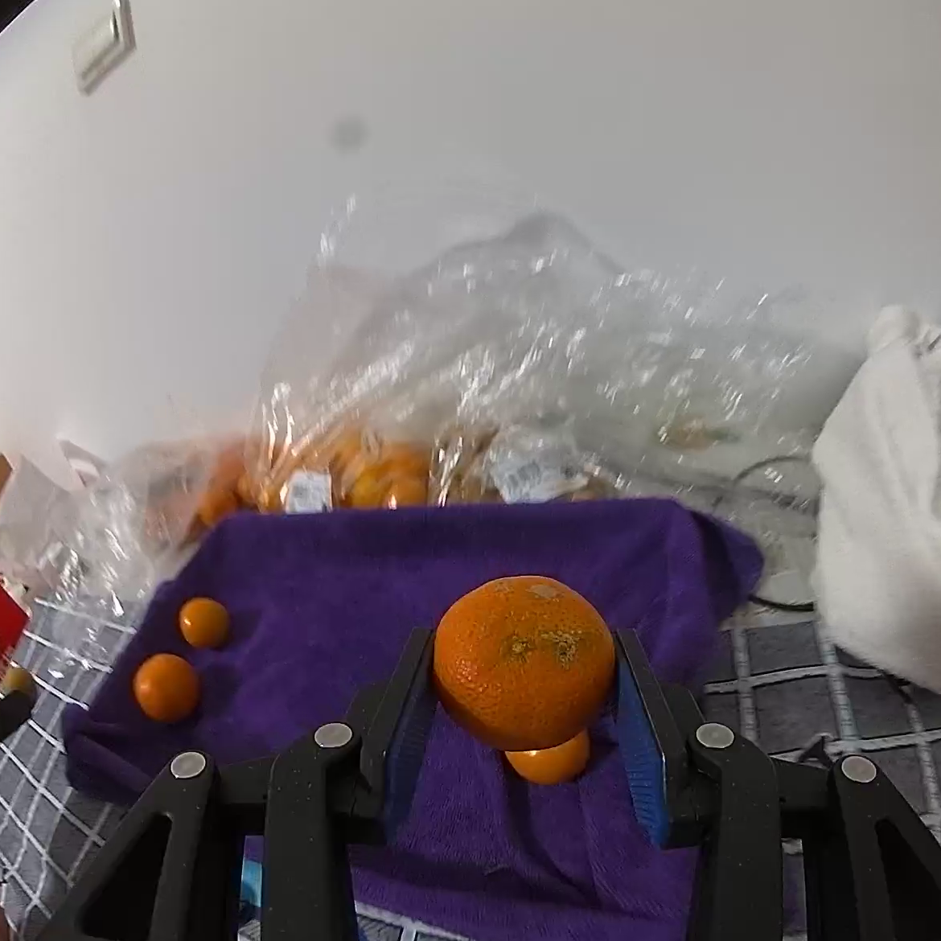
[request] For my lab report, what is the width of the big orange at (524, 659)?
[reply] 1.5in
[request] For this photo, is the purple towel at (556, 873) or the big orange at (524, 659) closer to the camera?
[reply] the big orange
